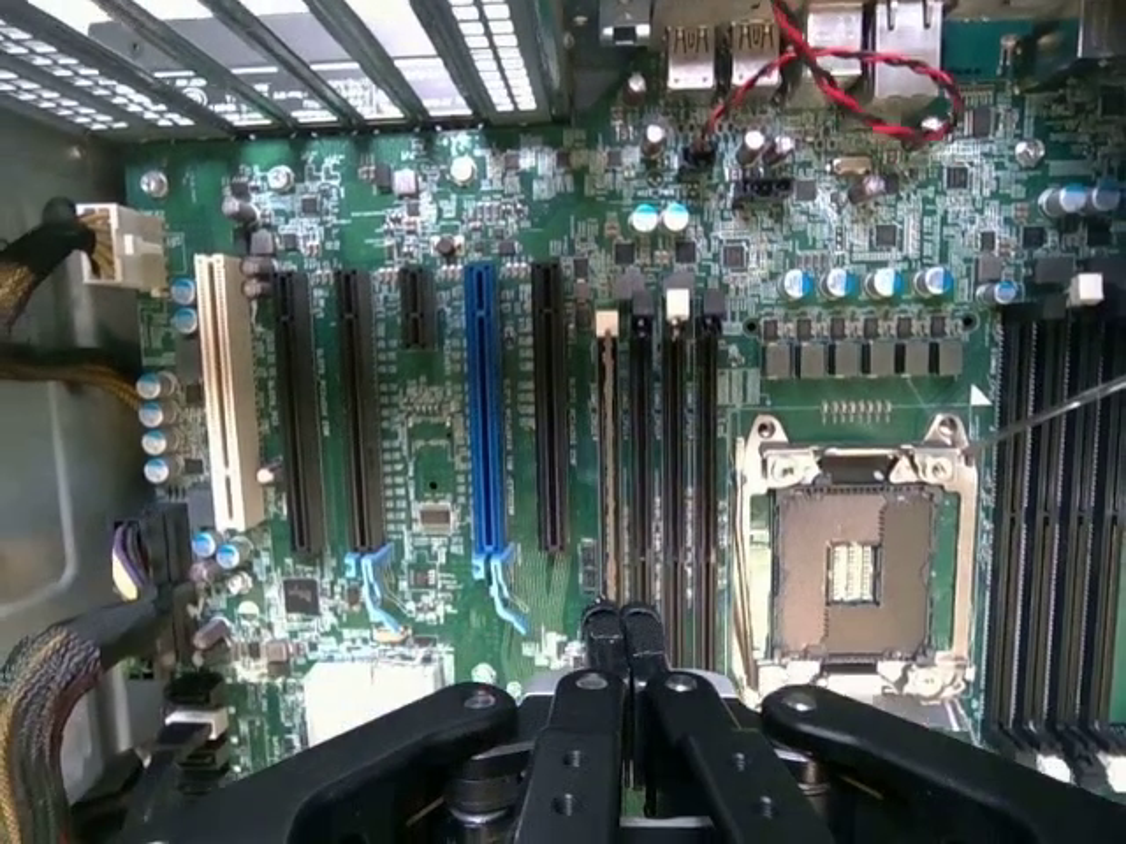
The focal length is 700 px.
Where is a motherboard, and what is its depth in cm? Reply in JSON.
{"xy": [486, 382], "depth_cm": 21.2}
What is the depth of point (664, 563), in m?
0.22
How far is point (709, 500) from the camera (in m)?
0.22
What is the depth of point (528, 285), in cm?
21.8
